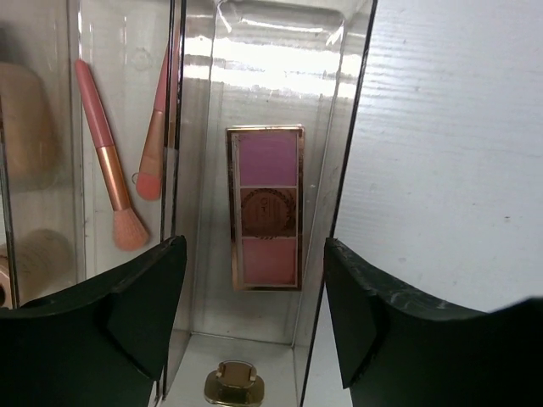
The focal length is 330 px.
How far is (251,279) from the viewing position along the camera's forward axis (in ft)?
0.729

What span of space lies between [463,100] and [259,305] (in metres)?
0.184

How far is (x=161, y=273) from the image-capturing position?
11.6cm

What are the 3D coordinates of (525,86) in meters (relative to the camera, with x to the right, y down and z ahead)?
(0.151, -0.070, 0.191)

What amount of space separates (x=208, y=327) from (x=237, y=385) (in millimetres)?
49

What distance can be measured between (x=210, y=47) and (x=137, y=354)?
0.541 feet

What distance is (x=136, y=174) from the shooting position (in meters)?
0.212

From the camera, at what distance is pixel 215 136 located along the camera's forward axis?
0.674 ft

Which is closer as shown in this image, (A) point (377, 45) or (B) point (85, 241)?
(A) point (377, 45)

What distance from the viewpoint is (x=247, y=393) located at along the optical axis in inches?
8.08

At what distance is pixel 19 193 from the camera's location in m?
0.167

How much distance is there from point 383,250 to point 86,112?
20.6 cm

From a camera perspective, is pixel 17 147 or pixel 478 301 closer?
pixel 17 147

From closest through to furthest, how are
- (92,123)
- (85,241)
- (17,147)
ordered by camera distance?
1. (17,147)
2. (92,123)
3. (85,241)

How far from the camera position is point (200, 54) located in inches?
7.37

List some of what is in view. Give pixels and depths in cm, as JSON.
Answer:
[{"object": "pink palette", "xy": [265, 208], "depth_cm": 21.0}]

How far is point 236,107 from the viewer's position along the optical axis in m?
0.200

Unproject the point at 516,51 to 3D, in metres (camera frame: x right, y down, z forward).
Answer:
(0.142, -0.088, 0.186)
